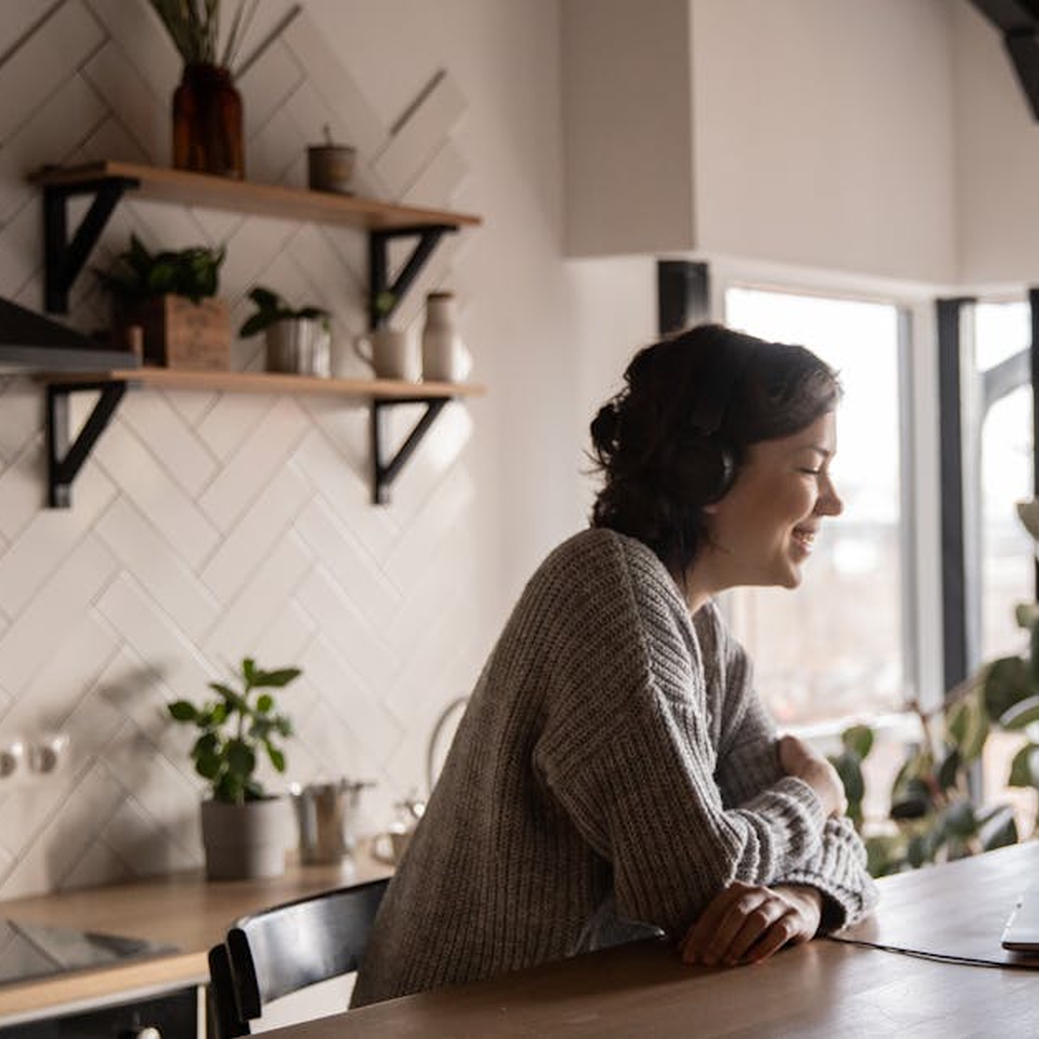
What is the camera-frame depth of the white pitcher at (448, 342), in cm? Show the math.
Edge pixels: (443, 289), (446, 383)
Physical size across the view ≈ 16.1 cm
Size in pixels = √((446 - 443)² + (383 - 289)²) = 94 px
Focal length ≈ 1960 px
Depth = focal length · physical size / size in pixels = 1960 · 16.1 / 94 = 335.7 cm
